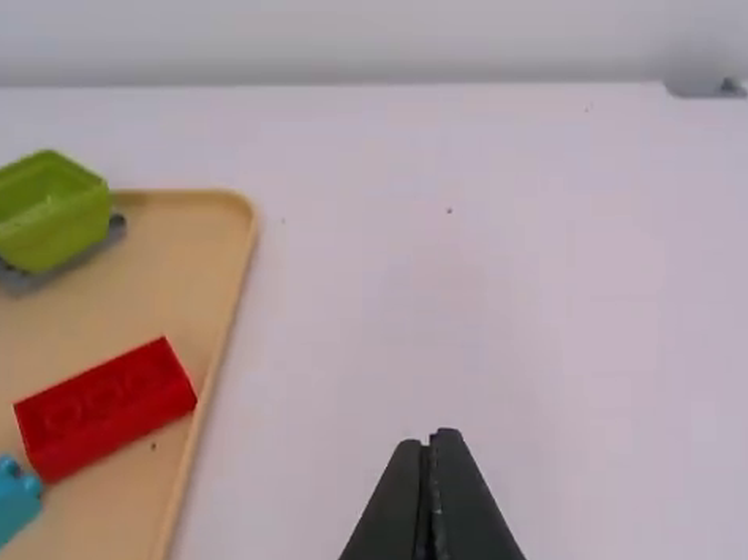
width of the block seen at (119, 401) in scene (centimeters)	3.6
